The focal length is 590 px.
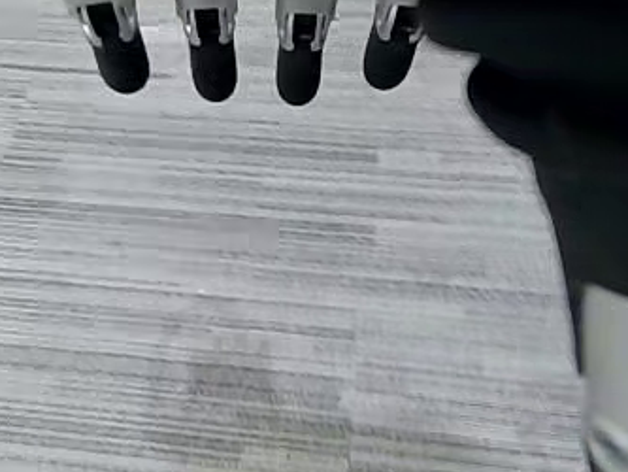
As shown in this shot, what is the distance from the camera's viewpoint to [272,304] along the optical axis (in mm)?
645

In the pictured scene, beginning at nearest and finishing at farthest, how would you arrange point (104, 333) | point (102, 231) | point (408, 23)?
point (408, 23) → point (104, 333) → point (102, 231)

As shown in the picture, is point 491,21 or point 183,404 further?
point 183,404

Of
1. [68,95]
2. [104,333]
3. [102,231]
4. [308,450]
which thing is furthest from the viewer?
[68,95]

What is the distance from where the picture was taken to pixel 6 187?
723 millimetres

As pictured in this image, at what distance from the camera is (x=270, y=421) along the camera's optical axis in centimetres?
58.7

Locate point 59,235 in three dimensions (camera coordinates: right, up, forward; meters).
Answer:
(-0.302, 0.002, 0.688)

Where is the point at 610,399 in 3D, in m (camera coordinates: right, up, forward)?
(0.037, -0.021, 0.077)

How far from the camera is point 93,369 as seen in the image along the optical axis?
2.012ft

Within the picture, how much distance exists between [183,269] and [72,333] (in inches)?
5.34

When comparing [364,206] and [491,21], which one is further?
[364,206]

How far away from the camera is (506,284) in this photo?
0.65 metres

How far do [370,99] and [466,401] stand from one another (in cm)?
40.0

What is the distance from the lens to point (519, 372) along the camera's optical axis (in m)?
0.61

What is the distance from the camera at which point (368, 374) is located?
608 millimetres

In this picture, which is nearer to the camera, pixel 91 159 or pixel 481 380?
pixel 481 380

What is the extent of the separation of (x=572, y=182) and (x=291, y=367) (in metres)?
0.57

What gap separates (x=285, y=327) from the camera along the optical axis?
2.072ft

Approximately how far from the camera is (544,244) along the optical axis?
0.68 metres

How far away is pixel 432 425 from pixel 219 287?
264mm

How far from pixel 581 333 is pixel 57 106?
80.8cm

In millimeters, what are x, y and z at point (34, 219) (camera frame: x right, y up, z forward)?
(-337, 20, 699)

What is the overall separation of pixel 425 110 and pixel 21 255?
1.736 feet
